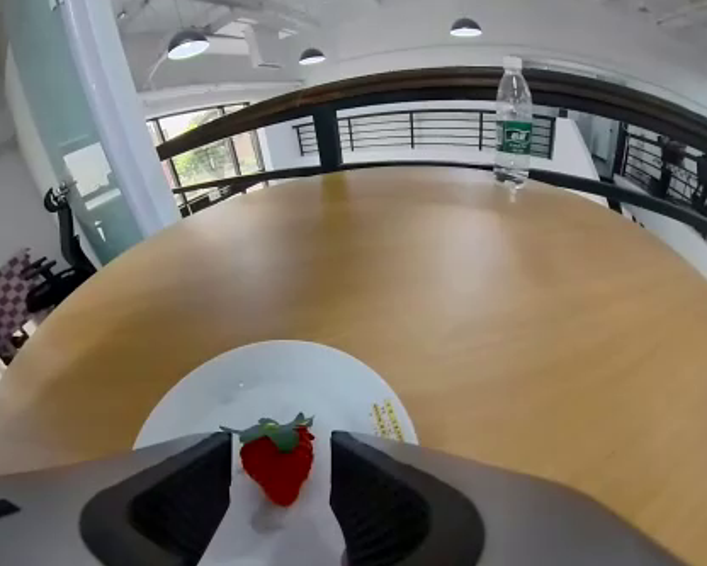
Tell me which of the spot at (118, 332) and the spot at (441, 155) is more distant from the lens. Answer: In terms of distance to the camera, between the spot at (118, 332) and the spot at (441, 155) the larger belongs to the spot at (441, 155).
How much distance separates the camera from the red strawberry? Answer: The depth of the red strawberry is 8.5 cm.
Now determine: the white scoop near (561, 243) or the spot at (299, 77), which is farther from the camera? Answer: I can't spot any white scoop.
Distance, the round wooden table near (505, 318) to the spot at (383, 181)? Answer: The distance from the round wooden table near (505, 318) to the spot at (383, 181) is 43.0 cm.
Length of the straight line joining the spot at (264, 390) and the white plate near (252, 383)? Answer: In the real scene, the spot at (264, 390) and the white plate near (252, 383) are separated by 1.0 cm, point to point.
